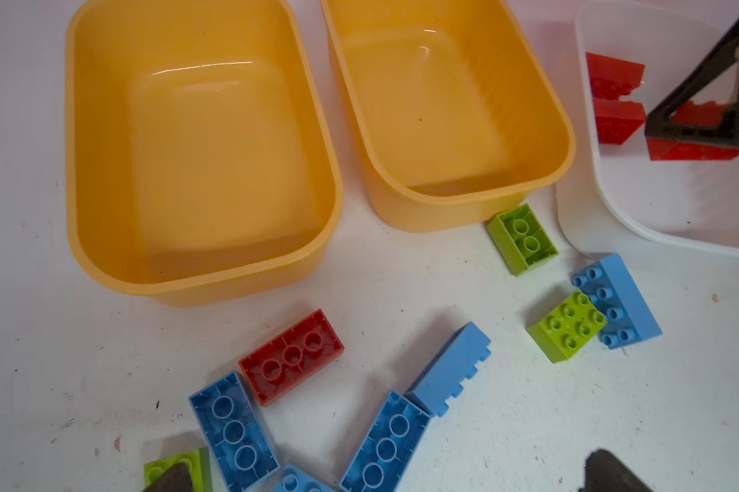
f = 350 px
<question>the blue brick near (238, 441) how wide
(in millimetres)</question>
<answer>~33 millimetres</answer>
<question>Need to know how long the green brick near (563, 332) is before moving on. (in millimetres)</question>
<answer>~52 millimetres</answer>
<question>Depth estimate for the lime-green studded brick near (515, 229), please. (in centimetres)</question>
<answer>~28 centimetres</answer>
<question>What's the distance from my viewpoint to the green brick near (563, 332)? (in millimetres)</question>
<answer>~259 millimetres</answer>
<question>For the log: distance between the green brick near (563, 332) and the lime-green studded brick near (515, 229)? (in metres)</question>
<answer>~0.08 metres</answer>
